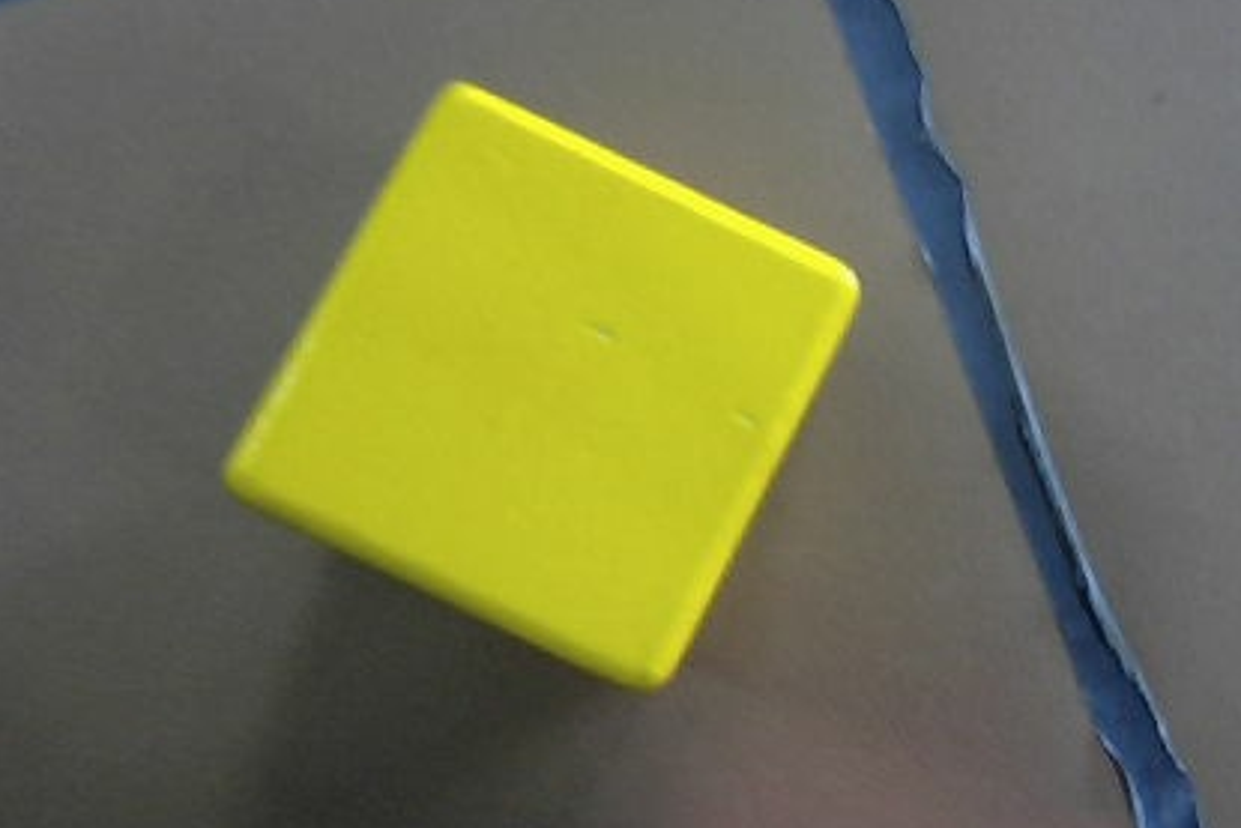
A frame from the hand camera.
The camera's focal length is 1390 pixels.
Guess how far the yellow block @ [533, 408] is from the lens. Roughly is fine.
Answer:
14 cm.
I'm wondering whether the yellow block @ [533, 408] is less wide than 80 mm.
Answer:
yes
